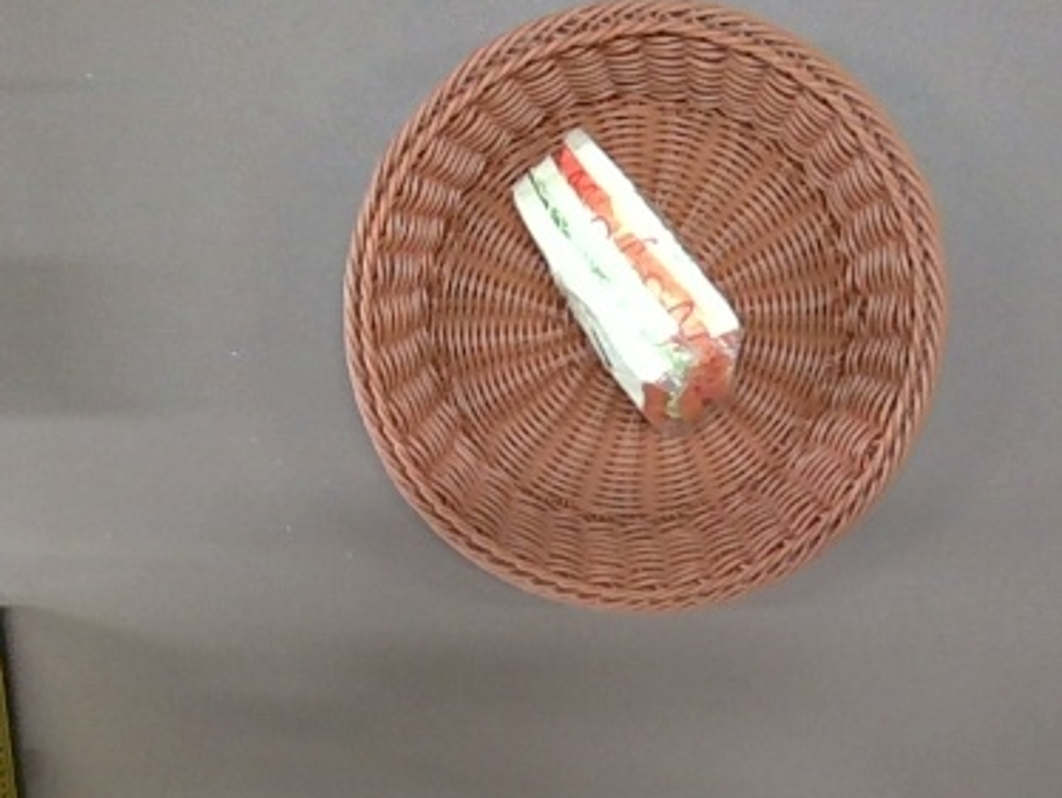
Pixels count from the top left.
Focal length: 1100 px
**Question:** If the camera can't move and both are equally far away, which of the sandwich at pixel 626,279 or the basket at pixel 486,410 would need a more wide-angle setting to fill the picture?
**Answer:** the basket

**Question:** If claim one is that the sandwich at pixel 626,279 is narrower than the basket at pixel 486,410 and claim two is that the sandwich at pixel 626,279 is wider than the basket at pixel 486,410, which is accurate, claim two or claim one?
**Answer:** claim one

